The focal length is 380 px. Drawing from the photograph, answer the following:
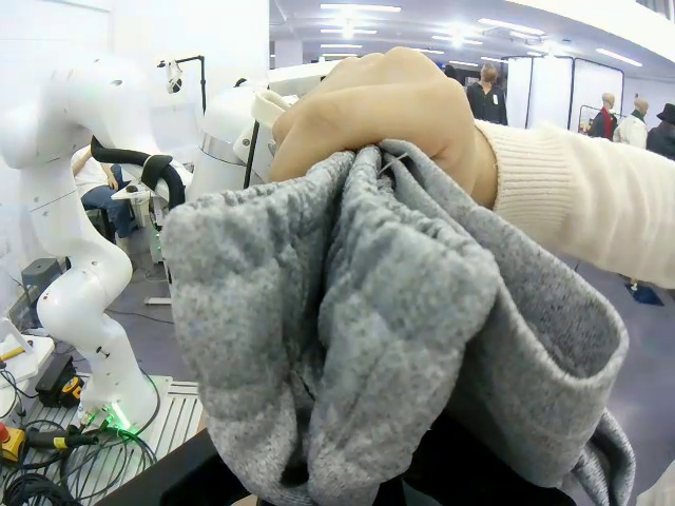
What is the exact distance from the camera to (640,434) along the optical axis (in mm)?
1365

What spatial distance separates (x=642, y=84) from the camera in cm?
405.7

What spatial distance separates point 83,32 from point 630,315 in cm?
537.4

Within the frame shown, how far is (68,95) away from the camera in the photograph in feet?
1.41

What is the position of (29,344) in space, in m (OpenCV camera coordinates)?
(-0.899, 0.232, 0.840)

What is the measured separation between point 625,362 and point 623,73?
4878mm

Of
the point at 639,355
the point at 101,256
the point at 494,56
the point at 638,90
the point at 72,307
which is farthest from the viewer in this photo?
the point at 494,56

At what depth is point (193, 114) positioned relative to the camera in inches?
94.96

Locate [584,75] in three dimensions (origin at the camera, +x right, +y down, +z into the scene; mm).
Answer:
(3494, -2675, 4125)

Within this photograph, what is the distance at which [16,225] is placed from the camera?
7.160ft

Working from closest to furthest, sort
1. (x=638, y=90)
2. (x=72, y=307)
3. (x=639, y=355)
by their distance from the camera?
(x=72, y=307) → (x=639, y=355) → (x=638, y=90)

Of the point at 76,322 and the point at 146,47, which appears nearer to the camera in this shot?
the point at 76,322

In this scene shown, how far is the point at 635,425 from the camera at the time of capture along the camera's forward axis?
142.8cm

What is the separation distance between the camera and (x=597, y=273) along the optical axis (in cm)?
287.5

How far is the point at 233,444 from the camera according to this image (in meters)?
0.08

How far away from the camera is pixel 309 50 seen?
17.548 feet

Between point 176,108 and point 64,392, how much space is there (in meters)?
2.21

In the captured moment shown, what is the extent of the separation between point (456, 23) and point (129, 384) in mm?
6177

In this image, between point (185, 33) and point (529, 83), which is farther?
point (529, 83)

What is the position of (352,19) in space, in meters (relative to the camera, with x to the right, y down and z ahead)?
(0.239, -3.791, 5.075)

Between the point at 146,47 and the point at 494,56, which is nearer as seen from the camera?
the point at 146,47

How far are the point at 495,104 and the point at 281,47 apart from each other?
3.42 metres

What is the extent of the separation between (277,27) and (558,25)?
416.5 cm
